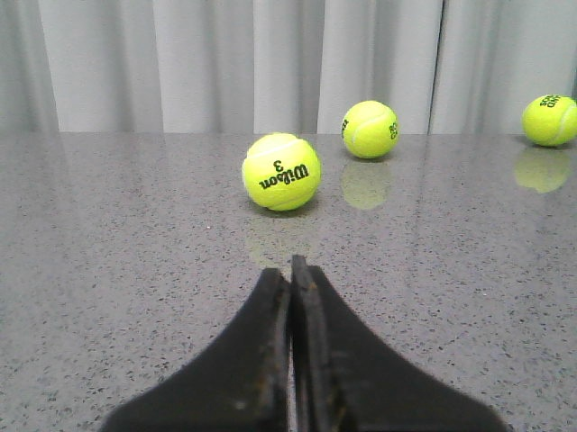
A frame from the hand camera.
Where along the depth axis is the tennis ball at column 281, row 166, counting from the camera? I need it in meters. about 0.374 meters
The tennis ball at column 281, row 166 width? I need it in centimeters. about 6.9 centimeters
